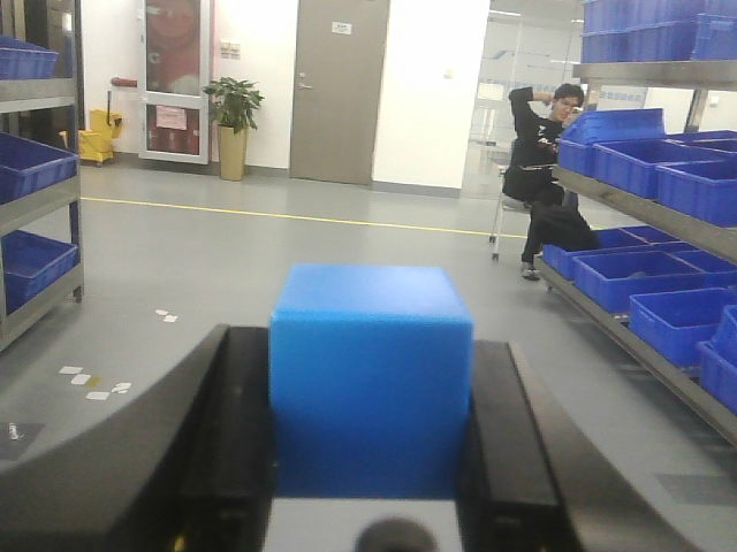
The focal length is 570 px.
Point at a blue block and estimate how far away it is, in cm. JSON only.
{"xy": [372, 342], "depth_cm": 8.9}
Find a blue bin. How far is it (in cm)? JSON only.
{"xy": [689, 313], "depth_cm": 233.4}
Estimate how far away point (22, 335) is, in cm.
222.8
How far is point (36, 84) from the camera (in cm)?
216.9
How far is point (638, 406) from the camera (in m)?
2.194
